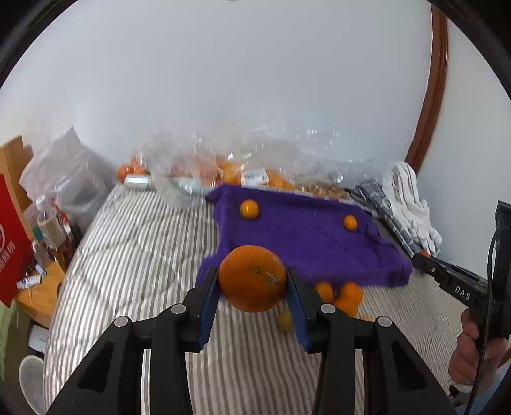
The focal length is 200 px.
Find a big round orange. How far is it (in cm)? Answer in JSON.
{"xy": [252, 278], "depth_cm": 9.8}
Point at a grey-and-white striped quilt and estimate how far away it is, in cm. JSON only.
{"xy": [135, 264], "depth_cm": 23.3}
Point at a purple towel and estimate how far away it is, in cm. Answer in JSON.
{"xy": [304, 229], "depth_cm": 36.6}
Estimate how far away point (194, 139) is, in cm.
39.3
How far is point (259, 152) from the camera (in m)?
0.445
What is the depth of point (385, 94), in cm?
42.4
